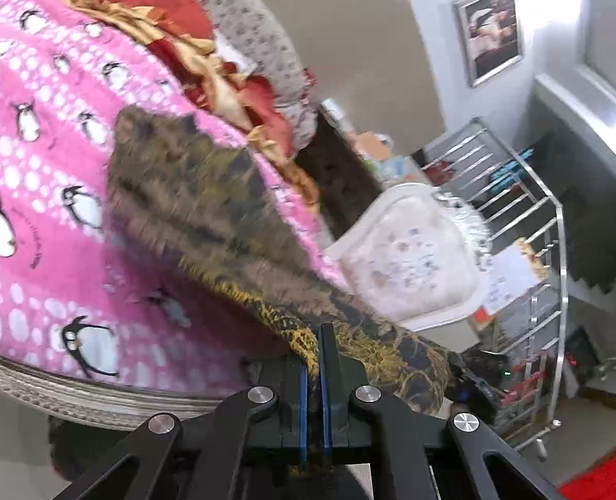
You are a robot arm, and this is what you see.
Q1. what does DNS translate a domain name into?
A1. an IP address

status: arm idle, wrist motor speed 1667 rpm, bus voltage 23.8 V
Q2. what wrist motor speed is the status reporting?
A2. 1667 rpm

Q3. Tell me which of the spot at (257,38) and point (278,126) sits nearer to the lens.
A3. The spot at (257,38).

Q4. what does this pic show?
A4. A gripper is holding a dark patterned cloth with yellow markings beside a bed in a cluttered room.

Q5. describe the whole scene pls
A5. A tilted view of a lived-in room, with a bed covered in a pink penguin-print sheet on the left and a dark patterned cloth hanging off it into the gripper. Behind it are a white chair with a floral back, a metal rack and a framed picture on the wall. The black gripper is at the bottom of the frame.

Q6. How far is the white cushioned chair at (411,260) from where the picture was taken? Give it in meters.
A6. 0.975 meters.

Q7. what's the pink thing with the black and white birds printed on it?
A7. a penguin-print bed sheet

